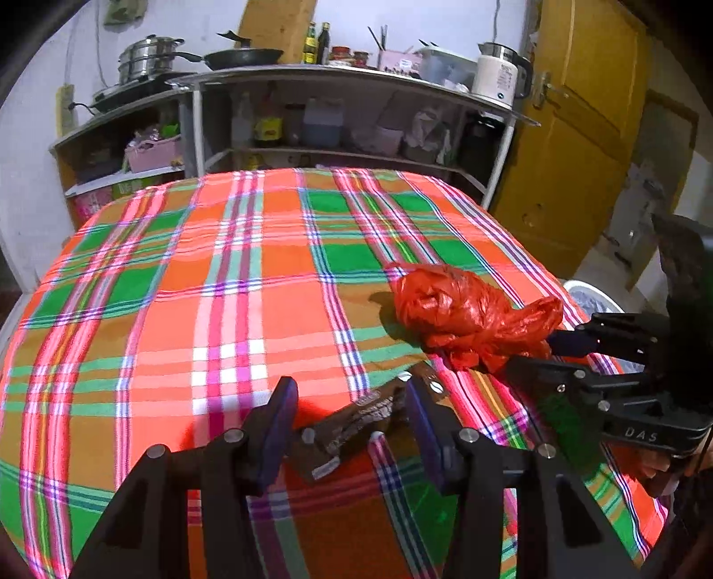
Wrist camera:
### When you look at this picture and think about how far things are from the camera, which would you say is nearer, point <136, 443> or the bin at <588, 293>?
point <136, 443>

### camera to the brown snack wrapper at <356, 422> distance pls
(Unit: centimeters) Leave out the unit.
12.1

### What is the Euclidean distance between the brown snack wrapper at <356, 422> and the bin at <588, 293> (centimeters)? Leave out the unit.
50.9

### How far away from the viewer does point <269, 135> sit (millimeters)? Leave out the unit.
893

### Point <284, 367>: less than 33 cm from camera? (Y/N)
Y

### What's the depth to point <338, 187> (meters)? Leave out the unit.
0.329

